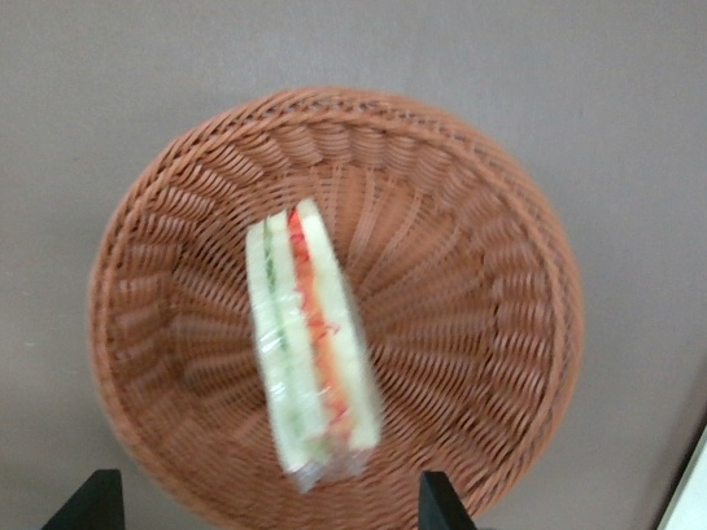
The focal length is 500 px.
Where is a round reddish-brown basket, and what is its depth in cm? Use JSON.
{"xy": [452, 246], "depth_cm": 31.9}
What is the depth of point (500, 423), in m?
0.33
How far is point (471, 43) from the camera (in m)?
0.30
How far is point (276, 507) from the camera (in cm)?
35.2
